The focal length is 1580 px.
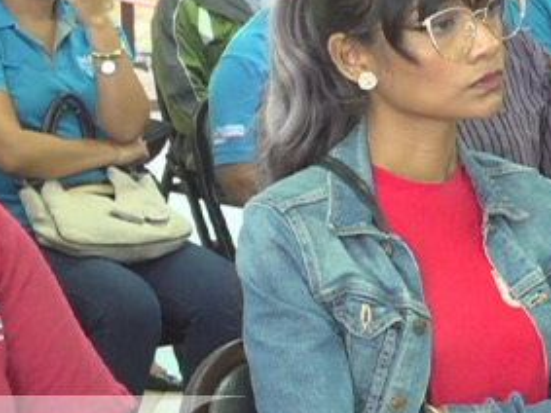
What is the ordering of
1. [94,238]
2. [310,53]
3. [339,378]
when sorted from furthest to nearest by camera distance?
1. [94,238]
2. [310,53]
3. [339,378]

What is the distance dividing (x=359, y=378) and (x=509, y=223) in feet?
1.02

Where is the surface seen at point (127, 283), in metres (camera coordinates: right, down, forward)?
(-0.32, 0.17, 3.41)

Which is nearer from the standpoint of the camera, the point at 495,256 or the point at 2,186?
the point at 495,256

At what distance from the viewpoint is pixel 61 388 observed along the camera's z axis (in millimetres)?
1593

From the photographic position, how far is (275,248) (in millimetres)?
1826

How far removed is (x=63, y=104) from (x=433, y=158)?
1851 mm

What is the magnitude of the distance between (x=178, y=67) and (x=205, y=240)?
3.46 ft

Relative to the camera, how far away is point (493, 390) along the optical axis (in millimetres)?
1885

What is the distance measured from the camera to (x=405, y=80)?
78.0 inches

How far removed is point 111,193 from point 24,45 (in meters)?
0.44

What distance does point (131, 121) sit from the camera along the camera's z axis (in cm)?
373

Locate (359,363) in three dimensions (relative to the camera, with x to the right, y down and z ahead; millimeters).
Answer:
(95, 178, 1794)

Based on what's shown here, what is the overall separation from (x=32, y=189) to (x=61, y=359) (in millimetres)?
2034

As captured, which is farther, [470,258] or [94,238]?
[94,238]

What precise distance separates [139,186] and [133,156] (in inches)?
3.8

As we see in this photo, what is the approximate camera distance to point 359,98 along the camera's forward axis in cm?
207

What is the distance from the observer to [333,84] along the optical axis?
2.07m

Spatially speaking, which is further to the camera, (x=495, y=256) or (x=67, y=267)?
(x=67, y=267)

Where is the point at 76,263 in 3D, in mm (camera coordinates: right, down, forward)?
(-436, 126, 3461)

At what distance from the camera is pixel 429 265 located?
1.90 metres

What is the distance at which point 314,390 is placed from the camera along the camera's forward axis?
1.74m

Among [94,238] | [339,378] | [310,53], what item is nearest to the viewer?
[339,378]
